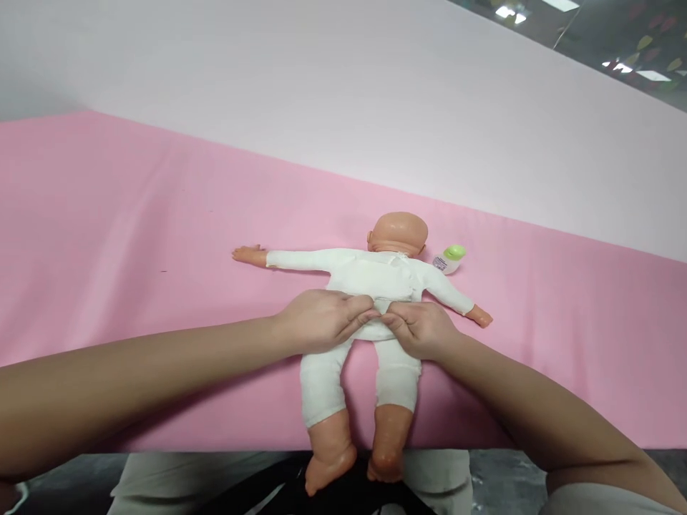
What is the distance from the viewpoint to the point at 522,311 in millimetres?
408

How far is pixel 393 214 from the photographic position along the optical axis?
1.324ft

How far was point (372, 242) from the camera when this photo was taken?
0.434 metres

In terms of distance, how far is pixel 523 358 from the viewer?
1.063 ft

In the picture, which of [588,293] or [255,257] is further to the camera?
[588,293]

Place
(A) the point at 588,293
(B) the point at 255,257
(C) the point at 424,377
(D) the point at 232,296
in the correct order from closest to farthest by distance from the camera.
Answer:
(C) the point at 424,377, (D) the point at 232,296, (B) the point at 255,257, (A) the point at 588,293

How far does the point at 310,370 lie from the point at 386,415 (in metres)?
0.107

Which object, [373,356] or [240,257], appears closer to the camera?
[373,356]

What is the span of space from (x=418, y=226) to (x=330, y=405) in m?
0.366

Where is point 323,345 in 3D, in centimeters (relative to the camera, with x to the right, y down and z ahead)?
(-2.0, 13.3, 27.1)

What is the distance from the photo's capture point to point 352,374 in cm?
31.2

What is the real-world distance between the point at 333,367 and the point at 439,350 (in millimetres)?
136

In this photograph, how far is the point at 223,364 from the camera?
10.24 inches

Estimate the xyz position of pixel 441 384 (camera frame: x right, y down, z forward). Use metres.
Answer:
(0.141, 0.245, 0.299)

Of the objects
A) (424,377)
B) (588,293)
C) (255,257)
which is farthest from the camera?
(588,293)

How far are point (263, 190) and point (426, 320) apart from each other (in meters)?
0.584

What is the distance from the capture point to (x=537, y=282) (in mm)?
502

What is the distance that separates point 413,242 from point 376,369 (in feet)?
0.920

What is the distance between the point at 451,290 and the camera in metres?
0.373

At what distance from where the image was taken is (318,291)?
1.015ft

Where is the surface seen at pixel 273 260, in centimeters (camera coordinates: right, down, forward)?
(-11.3, 0.5, 42.9)

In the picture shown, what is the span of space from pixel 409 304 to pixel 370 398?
16.3 cm
